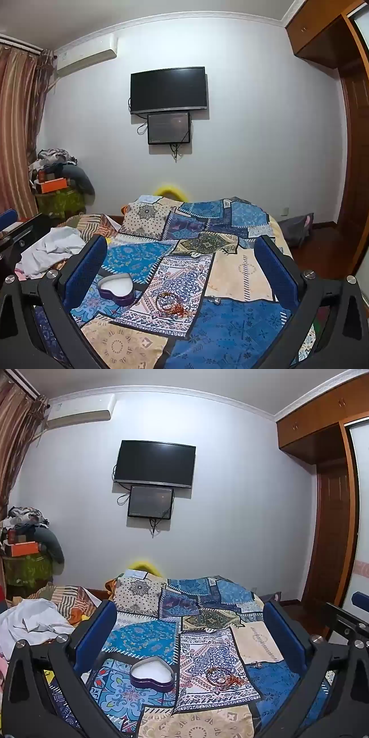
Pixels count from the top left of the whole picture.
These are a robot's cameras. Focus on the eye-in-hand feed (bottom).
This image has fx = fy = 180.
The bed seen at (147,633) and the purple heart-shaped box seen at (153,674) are 19 cm apart.
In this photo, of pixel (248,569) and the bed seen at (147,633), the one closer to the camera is the bed seen at (147,633).
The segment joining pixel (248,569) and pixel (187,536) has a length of 80 cm.
